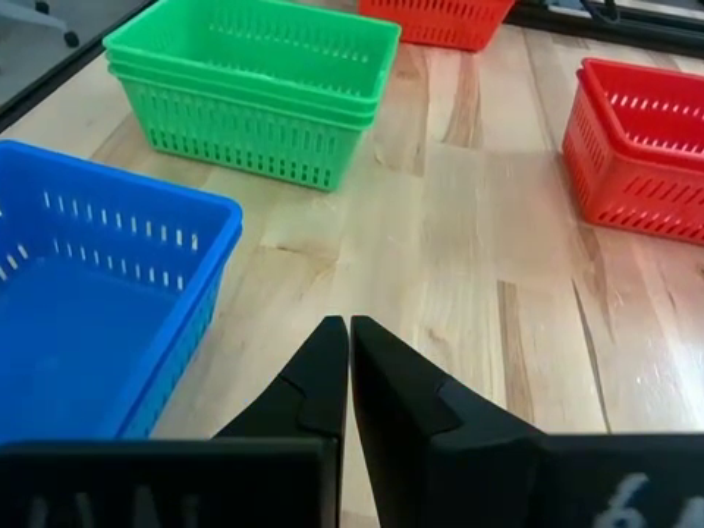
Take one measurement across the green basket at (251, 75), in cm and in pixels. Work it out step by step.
True span ≈ 14.6 cm
Opposite edges: (108, 51), (376, 110)
Span in the image = √((376 - 108)² + (110 - 51)²) = 274 px
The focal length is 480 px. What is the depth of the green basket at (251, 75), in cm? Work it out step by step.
Depth = focal length · true span / span in the image = 480 · 14.6 / 274 = 25.6 cm
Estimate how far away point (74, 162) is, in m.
0.20
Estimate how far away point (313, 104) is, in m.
0.24
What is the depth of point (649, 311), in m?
0.26
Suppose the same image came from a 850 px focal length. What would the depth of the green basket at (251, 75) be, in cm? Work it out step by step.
Depth = focal length · true span / span in the image = 850 · 14.6 / 274 = 45.3 cm
